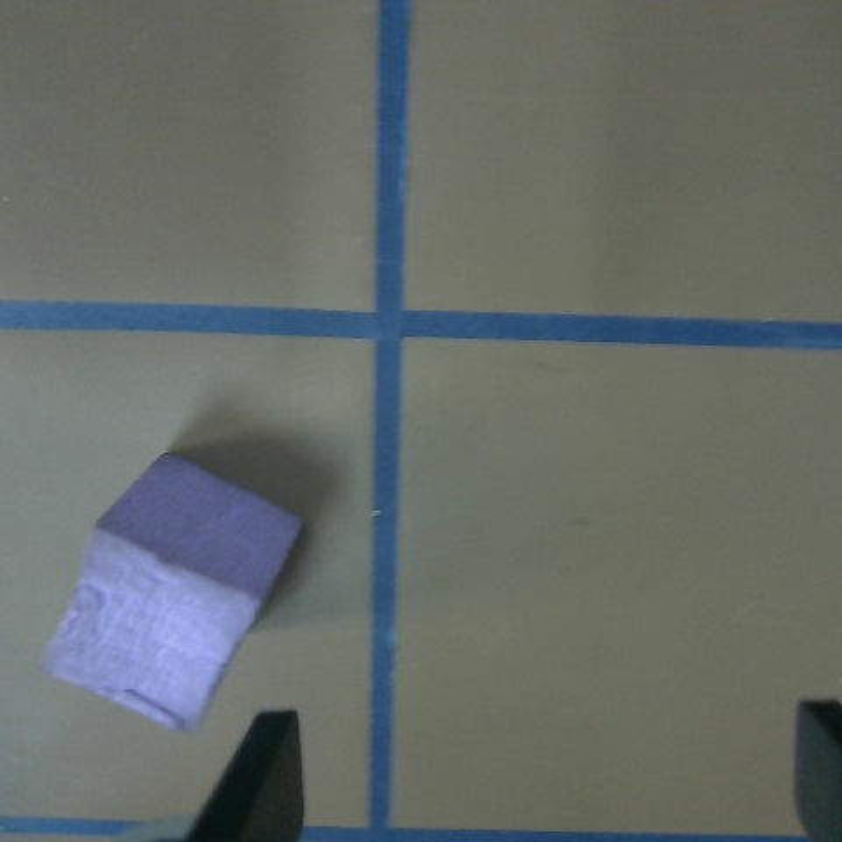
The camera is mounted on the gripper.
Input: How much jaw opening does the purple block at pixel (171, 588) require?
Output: 0.056 m
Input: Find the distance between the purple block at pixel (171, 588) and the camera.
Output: 0.255 m
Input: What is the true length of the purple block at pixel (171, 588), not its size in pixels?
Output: 0.083 m
